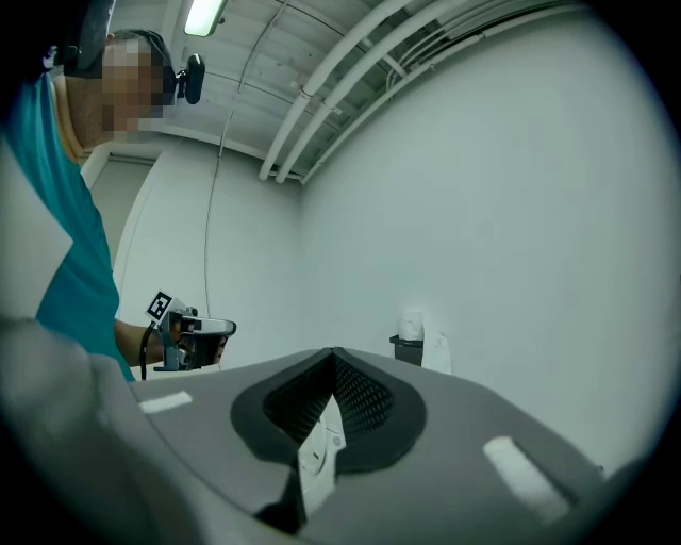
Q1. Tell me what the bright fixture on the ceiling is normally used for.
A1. Lighting the room

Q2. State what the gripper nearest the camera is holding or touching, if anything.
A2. A pale, pointed piece sits by the black textured part in front, but it isn't clear whether it is being gripped.

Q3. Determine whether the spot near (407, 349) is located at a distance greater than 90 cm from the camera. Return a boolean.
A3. false

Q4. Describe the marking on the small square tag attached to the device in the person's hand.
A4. A black-and-white blocky square code

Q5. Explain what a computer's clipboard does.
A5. It temporarily stores copied or cut content so that it can be pasted elsewhere.

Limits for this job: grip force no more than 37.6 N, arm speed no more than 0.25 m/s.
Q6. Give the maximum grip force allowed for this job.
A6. The maximum grip force allowed is 37.6 N.

